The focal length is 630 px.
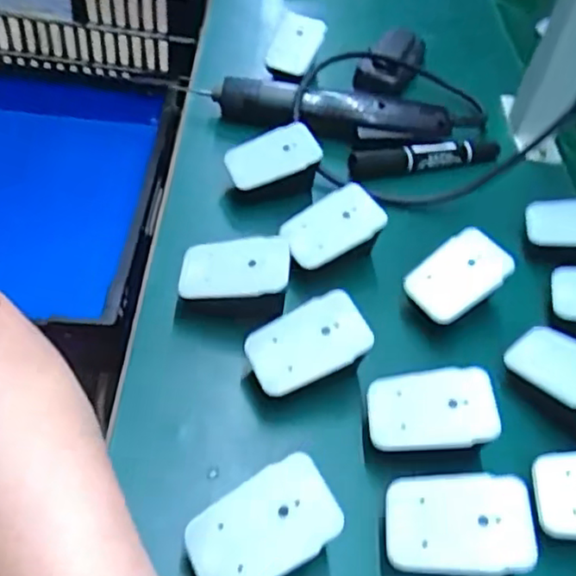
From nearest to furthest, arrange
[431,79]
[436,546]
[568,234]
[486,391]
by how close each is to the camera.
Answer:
[436,546], [486,391], [568,234], [431,79]

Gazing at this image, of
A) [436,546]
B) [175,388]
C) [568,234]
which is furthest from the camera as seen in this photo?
[568,234]

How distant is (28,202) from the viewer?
1.027 m

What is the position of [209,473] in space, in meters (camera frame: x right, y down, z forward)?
(-0.042, 0.100, 0.348)

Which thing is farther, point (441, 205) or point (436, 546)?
point (441, 205)

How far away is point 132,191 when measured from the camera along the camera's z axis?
1021 millimetres

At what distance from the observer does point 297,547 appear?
29.5 centimetres

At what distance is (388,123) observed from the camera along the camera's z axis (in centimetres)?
52.6

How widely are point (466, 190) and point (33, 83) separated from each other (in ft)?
2.302

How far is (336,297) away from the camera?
1.232 feet

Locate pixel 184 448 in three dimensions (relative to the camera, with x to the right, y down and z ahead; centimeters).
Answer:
(-5.7, 8.9, 35.9)

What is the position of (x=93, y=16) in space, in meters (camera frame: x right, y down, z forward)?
(-0.261, -0.365, 0.845)

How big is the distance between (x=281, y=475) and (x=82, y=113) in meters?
0.788

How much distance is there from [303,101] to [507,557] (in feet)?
1.199

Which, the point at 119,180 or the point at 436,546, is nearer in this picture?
the point at 436,546

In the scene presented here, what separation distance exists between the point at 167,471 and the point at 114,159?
2.401 feet

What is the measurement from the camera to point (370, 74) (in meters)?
0.579

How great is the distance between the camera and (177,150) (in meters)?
0.556

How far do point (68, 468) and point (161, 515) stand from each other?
8.8cm

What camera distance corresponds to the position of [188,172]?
21.38 inches

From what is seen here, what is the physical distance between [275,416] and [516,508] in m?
0.139

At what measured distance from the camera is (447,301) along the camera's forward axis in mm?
409

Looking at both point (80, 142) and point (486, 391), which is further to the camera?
point (80, 142)
